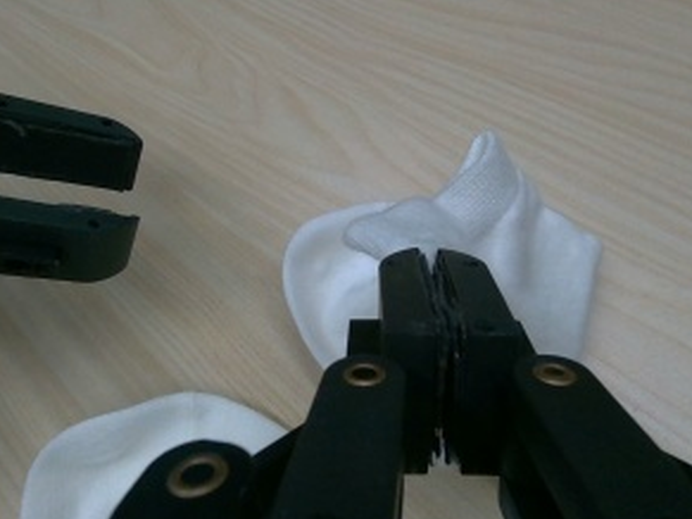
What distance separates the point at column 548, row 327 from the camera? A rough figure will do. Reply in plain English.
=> That's 16 centimetres.
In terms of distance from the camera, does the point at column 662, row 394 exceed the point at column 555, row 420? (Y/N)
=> Y
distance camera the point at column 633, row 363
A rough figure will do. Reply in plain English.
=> The depth is 16 centimetres.
